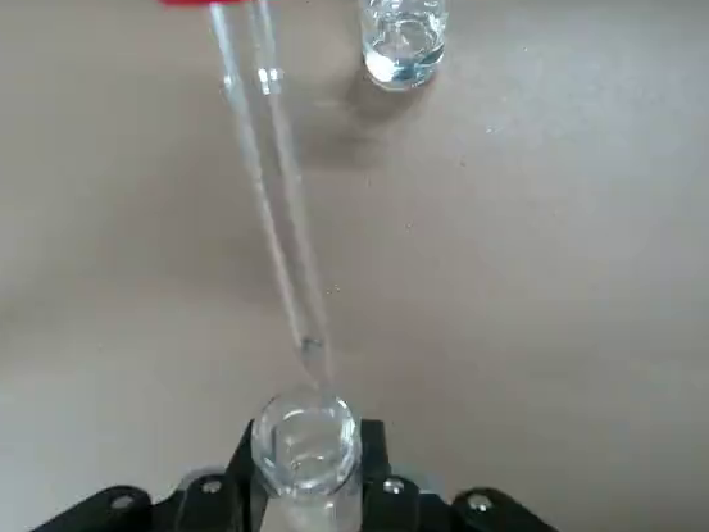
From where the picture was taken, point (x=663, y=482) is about 275 millimeters away.
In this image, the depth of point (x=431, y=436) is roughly 292 millimeters.
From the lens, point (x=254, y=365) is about 313 millimeters away.
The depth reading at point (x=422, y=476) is 286 millimeters.
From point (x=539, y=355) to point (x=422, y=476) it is 100 millimeters.
